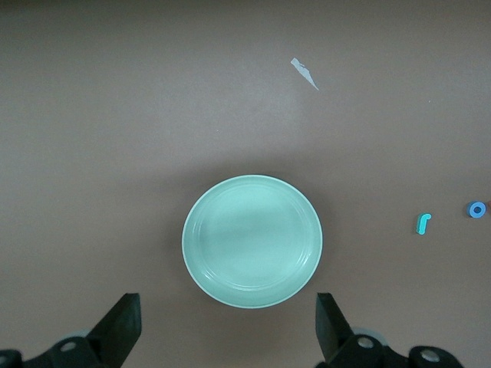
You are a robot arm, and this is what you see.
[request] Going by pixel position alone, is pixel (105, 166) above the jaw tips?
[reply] Yes.
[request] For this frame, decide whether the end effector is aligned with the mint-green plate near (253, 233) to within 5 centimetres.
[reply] yes
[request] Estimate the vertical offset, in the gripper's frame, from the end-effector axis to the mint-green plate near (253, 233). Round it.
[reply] For the arm to point straight at the mint-green plate near (253, 233), its up/down shift in the end effector's frame is 3 centimetres down.
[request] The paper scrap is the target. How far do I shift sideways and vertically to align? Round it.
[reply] 7 centimetres to the right and 21 centimetres up, roughly.
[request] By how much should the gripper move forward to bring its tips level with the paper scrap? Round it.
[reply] 26 centimetres.
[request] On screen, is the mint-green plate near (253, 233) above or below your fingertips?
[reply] The mint-green plate near (253, 233) appears above the fingertips in the image.
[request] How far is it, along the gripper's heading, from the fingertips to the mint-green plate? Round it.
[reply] About 27 centimetres.
